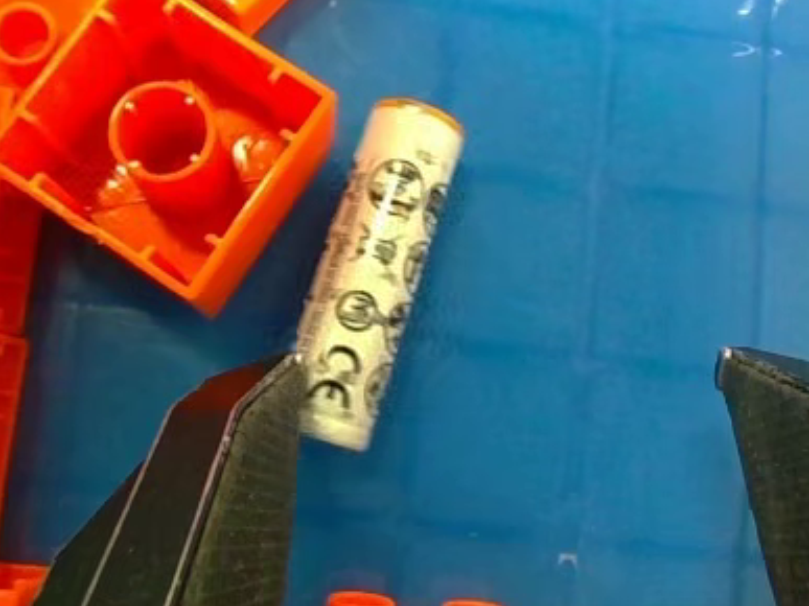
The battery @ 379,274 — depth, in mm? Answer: 113 mm
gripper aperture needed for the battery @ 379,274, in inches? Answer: 0.6 in
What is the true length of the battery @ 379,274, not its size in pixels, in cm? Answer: 4.9 cm
